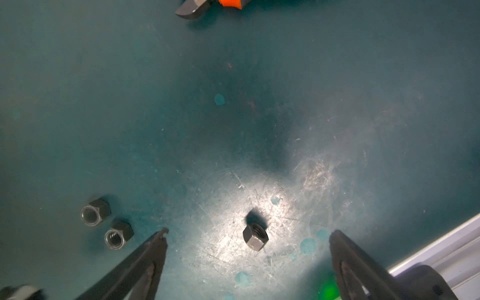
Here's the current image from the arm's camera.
If x-coordinates increased from the right edge toward the left edge, would the dark nut seen at (255,236) have a higher x-coordinate than the black nut seen at (119,234)?
Answer: no
A hand reaching in from which edge of the photo is less likely to knock the black nut seen at (119,234), left or right?
Answer: right
